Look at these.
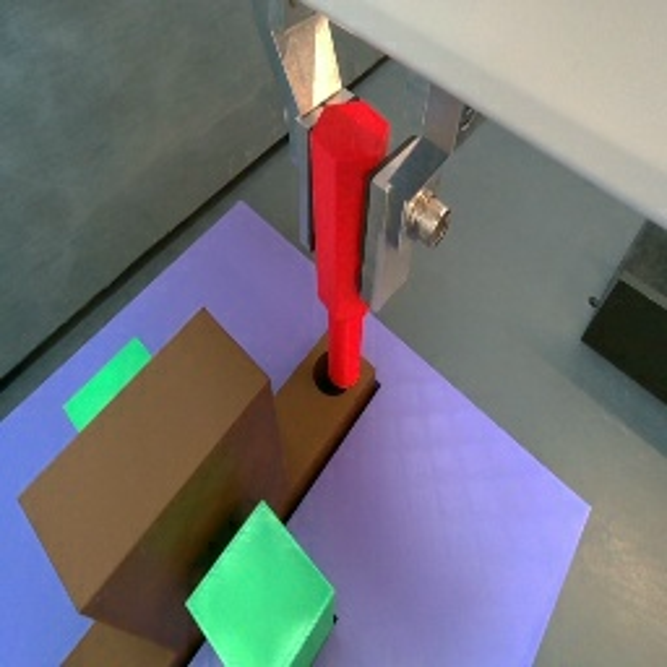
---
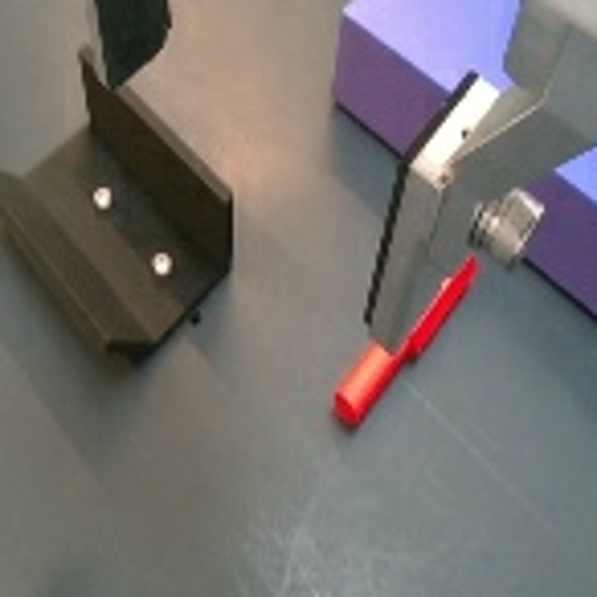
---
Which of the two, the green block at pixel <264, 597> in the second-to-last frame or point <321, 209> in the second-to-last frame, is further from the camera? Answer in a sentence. As for the green block at pixel <264, 597> in the second-to-last frame and point <321, 209> in the second-to-last frame, the farther away is point <321, 209> in the second-to-last frame.
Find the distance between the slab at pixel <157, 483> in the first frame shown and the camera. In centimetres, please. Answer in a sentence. The slab at pixel <157, 483> in the first frame shown is at a depth of 10 cm.
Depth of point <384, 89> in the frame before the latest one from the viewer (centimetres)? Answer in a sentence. The distance between the lens and point <384, 89> in the frame before the latest one is 42 cm.
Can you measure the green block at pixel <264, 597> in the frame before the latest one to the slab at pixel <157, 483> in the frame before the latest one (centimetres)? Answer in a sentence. Measured point to point, the green block at pixel <264, 597> in the frame before the latest one and the slab at pixel <157, 483> in the frame before the latest one are 4 cm apart.
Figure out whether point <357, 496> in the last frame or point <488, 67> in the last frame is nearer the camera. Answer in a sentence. Comparing how far point <488, 67> in the last frame and point <357, 496> in the last frame are from the camera, the nearer is point <357, 496> in the last frame.
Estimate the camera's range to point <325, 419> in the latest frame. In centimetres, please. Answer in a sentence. The depth of point <325, 419> in the latest frame is 32 cm.
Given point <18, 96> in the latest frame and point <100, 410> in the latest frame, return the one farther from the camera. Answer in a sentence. As for point <18, 96> in the latest frame and point <100, 410> in the latest frame, the farther away is point <18, 96> in the latest frame.
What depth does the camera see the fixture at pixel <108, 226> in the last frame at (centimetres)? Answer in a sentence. Looking through the camera, the fixture at pixel <108, 226> in the last frame is about 35 cm away.
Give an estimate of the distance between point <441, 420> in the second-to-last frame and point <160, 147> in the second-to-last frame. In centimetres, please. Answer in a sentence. The distance separating point <441, 420> in the second-to-last frame and point <160, 147> in the second-to-last frame is roughly 26 cm.
